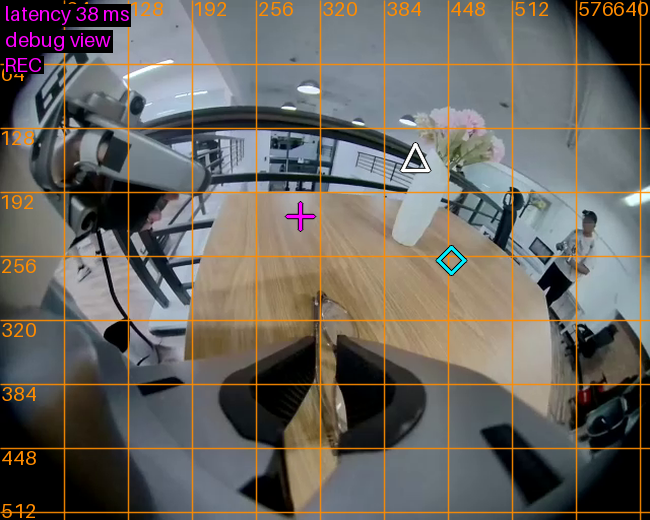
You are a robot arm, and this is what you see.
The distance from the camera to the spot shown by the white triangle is 62.5 centimetres.
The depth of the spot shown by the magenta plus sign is 33.3 centimetres.
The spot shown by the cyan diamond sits 31.2 centimetres from the camera.
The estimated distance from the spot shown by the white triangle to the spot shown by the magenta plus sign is 72.3 centimetres.
